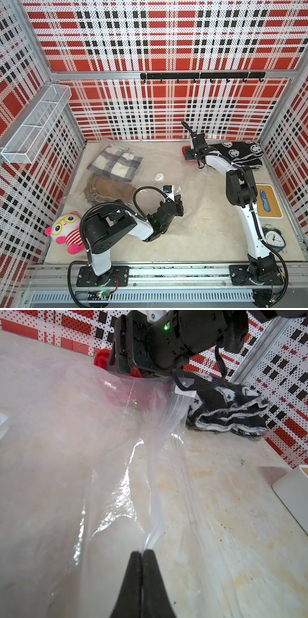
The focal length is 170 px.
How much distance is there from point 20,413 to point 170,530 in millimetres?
229

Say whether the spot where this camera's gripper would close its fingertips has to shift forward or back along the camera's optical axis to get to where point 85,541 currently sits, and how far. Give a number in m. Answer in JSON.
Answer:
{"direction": "forward", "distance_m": 0.056}

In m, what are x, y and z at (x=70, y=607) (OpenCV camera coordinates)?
(-0.061, 0.097, 0.121)

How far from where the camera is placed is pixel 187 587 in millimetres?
171

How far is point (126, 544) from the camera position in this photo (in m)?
0.166

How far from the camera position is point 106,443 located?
0.239 meters

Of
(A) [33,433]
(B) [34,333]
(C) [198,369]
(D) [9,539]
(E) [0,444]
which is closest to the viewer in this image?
(D) [9,539]

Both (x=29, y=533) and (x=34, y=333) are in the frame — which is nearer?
(x=29, y=533)

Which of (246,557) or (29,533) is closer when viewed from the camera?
(29,533)

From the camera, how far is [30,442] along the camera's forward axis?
187 millimetres

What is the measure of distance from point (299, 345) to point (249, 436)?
0.316 meters

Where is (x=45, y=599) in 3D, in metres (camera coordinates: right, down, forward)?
(-0.077, 0.090, 0.117)

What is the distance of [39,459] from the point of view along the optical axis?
0.588 feet

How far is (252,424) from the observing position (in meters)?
0.468

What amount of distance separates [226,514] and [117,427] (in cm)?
20.7

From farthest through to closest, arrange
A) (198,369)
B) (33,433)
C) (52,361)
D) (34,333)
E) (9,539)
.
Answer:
(198,369) > (34,333) > (52,361) > (33,433) > (9,539)

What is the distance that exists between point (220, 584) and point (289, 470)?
41.2 centimetres

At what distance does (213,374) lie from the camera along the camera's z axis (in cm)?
63.9

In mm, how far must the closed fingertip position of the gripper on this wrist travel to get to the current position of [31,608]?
88

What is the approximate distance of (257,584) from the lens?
212mm

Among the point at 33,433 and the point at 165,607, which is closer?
the point at 165,607

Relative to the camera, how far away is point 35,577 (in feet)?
0.399

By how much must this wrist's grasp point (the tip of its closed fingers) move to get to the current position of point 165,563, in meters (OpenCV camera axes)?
(0.018, 0.044, 0.081)

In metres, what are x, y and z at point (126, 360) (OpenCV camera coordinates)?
(-0.041, -0.140, 0.245)

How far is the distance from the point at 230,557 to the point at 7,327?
22.73 inches

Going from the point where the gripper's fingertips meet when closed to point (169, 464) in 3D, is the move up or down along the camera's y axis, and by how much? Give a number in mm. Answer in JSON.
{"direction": "up", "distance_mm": 49}

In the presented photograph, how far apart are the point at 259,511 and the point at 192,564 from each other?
0.179 m
